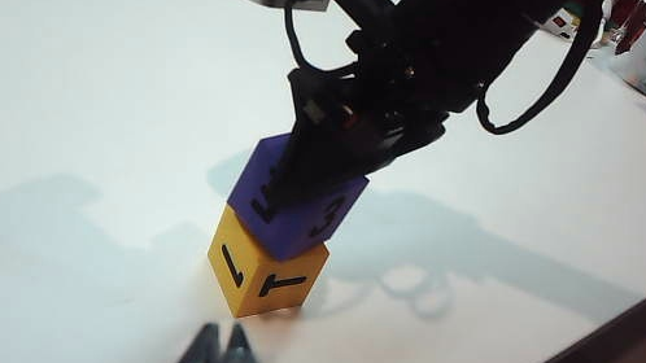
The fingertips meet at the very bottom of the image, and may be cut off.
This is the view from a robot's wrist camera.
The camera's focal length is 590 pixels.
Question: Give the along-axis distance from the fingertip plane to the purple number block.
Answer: about 19.2 cm

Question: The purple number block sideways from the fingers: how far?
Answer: 1.2 cm right

